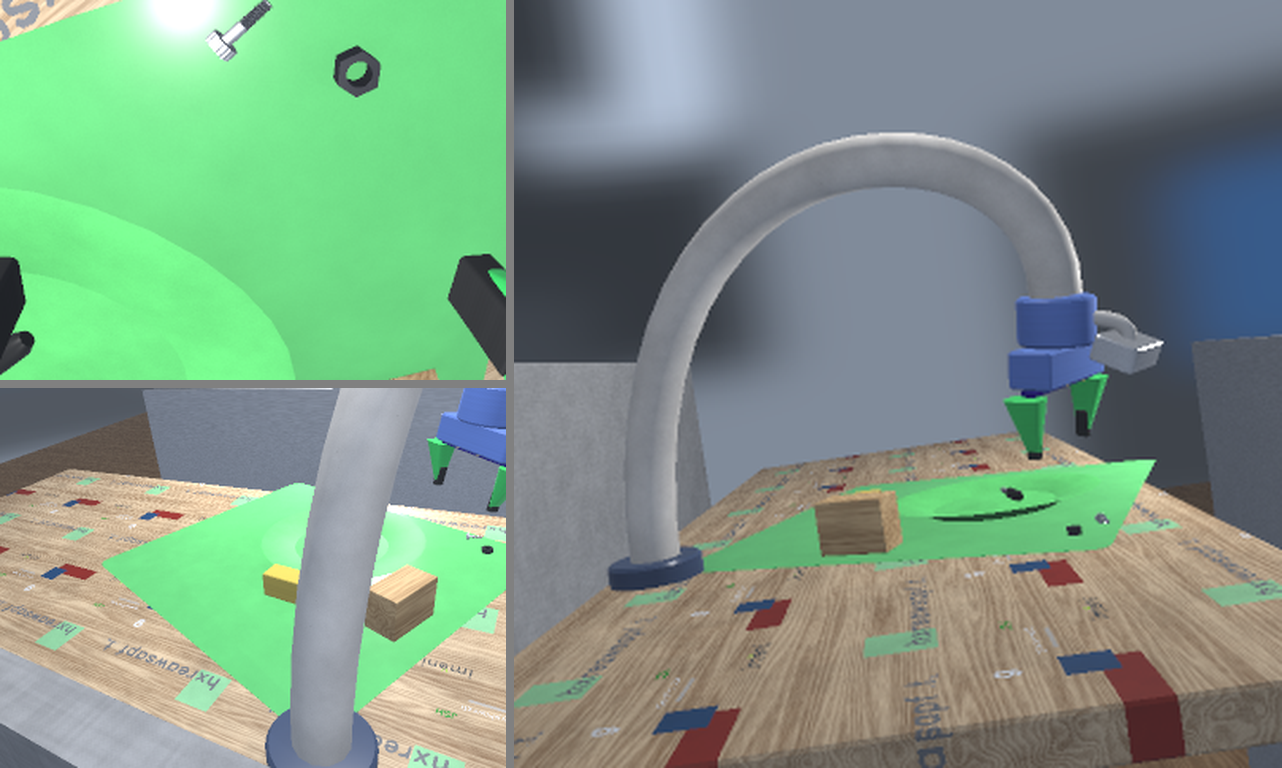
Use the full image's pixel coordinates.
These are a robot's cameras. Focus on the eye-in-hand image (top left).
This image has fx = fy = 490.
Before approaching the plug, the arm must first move 0.091 metres to the left and 0.096 metres down.
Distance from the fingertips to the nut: 0.082 metres.
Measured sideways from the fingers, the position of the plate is 0.051 metres to the left.
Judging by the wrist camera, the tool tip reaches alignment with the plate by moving down.
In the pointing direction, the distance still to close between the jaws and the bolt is 0.062 metres.
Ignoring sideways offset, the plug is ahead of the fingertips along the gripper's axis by 0.079 metres.
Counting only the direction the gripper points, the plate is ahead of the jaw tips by 0.087 metres.
